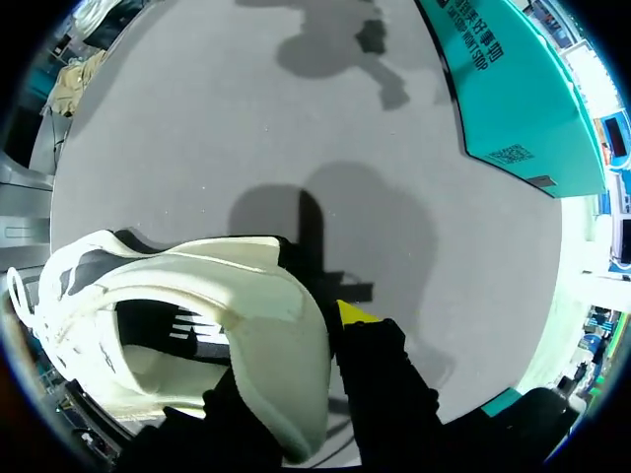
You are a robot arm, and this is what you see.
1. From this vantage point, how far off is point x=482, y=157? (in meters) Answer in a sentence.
The camera depth at point x=482, y=157 is 0.159 m.
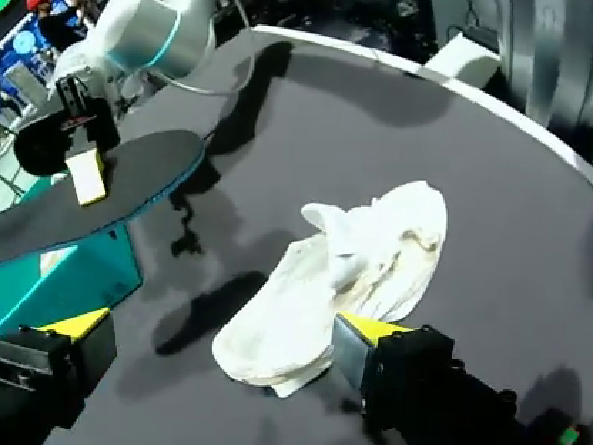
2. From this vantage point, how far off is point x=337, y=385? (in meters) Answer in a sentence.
The camera depth at point x=337, y=385 is 0.290 m.
